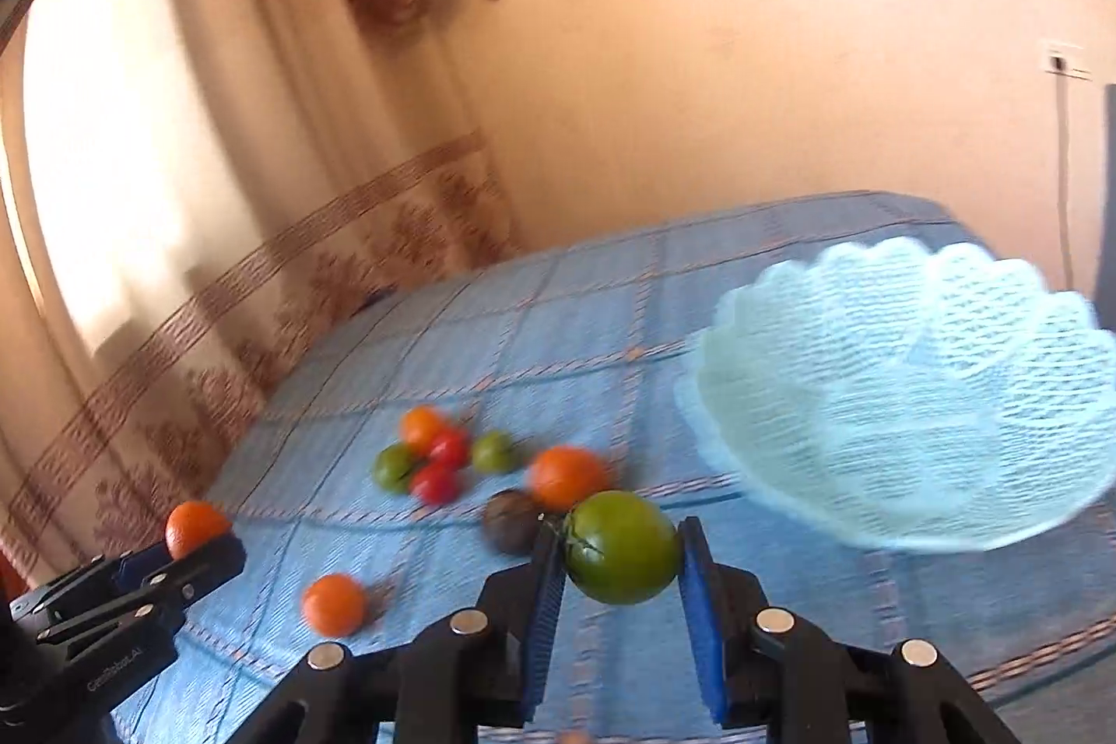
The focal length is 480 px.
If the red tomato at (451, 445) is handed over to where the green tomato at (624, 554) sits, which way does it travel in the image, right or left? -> right
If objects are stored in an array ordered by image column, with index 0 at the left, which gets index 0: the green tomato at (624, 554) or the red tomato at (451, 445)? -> the red tomato
